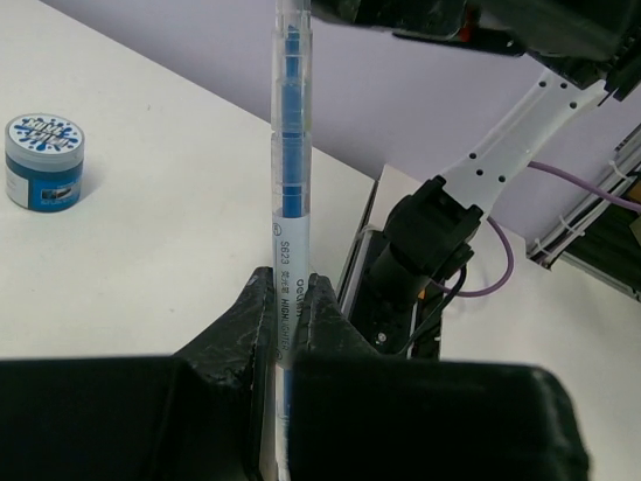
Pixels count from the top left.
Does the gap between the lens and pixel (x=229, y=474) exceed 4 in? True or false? False
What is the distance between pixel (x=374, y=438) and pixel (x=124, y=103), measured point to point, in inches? I get 26.1 in.
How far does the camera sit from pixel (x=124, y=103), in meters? Depth: 0.606 m.
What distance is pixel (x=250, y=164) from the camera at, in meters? About 0.626 m.
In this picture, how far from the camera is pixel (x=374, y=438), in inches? It's roughly 1.2 in from the lens.
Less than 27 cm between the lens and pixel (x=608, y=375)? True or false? False
